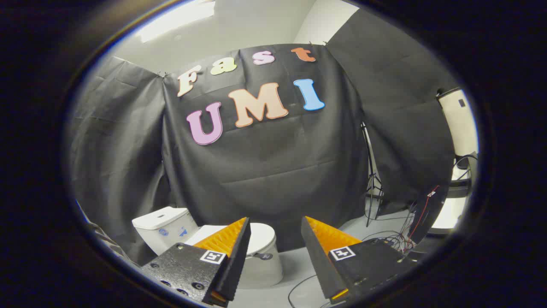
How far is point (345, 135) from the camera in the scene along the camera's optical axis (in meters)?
0.789

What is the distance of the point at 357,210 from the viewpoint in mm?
856

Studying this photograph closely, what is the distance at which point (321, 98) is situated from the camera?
81.0cm

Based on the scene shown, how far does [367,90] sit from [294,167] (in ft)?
2.733

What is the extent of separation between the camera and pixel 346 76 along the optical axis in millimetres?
805

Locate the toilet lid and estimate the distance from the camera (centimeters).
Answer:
[261,237], 42.0 centimeters

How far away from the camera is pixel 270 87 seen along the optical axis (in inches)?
32.19

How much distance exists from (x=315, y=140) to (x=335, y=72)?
694mm

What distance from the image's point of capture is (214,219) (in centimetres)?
74.0

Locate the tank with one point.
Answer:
(164, 229)

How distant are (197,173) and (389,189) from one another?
1362mm

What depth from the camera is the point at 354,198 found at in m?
0.829

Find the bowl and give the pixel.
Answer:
(267, 267)

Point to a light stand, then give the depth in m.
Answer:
(372, 179), 0.834 m

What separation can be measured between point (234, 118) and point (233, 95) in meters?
0.212

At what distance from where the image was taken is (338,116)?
0.777m

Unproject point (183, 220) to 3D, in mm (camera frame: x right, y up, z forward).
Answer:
(-484, -373, 504)

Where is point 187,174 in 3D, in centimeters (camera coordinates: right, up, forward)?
(-58.9, -13.0, 76.0)
